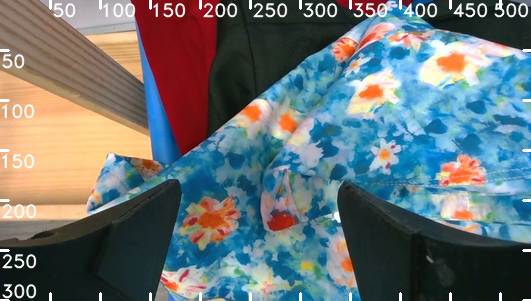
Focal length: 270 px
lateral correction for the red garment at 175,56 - left
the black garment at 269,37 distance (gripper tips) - 120mm
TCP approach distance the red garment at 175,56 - 147mm
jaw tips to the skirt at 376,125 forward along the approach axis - 44mm
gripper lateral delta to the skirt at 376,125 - right 77mm
